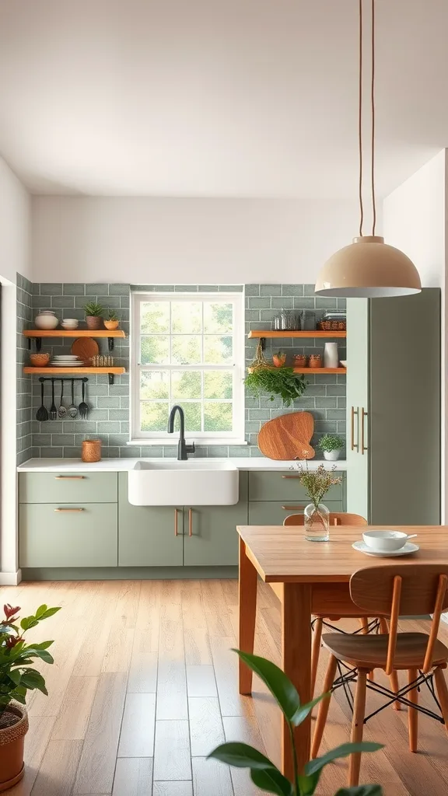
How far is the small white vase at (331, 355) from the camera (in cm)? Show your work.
Edges: (330, 342), (331, 368)
Actual size ≈ 20.9 cm
Apparent size = √((331 - 330)² + (368 - 342)²) = 26 px
Focal length ≈ 760 px
Depth = focal length × actual size / apparent size = 760 × 20.9 / 26 = 610.9 cm
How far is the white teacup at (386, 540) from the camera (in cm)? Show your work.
Edges: (362, 533), (416, 536)
Actual size ≈ 20.7 cm
Apparent size = √((416 - 362)² + (536 - 533)²) = 54 px
Depth = focal length × actual size / apparent size = 760 × 20.7 / 54 = 291.3 cm
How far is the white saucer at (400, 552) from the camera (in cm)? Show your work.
Edges: (353, 548), (419, 549)
Actual size ≈ 25.1 cm
Apparent size = √((419 - 353)² + (549 - 548)²) = 66 px
Depth = focal length × actual size / apparent size = 760 × 25.1 / 66 = 289.0 cm
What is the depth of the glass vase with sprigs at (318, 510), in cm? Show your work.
Edges: (321, 464), (321, 542)
Actual size ≈ 32.4 cm
Apparent size = 542 - 464 = 78 px
Depth = focal length × actual size / apparent size = 760 × 32.4 / 78 = 315.7 cm
